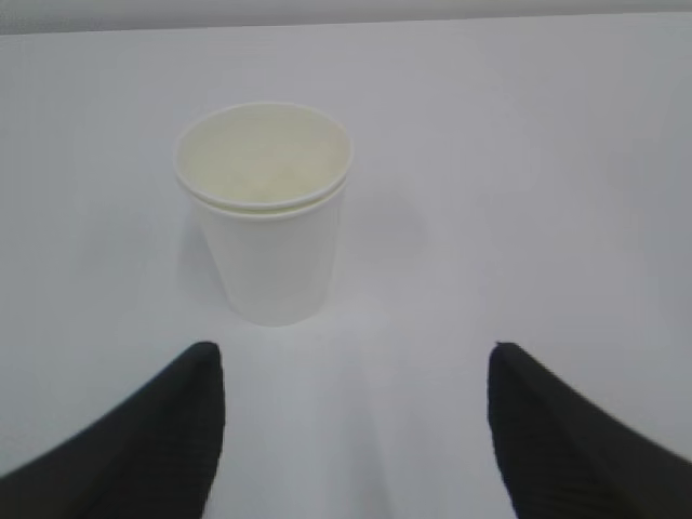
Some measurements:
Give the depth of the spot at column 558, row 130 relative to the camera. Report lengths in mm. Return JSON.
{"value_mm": 410}

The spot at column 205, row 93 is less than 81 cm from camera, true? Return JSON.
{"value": true}

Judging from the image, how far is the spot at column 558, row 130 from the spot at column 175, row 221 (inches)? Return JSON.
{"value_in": 11.4}

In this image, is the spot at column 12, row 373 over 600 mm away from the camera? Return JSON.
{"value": false}

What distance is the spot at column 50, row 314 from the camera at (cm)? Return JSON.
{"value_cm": 27.8}

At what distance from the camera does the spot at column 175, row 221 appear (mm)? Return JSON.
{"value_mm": 329}

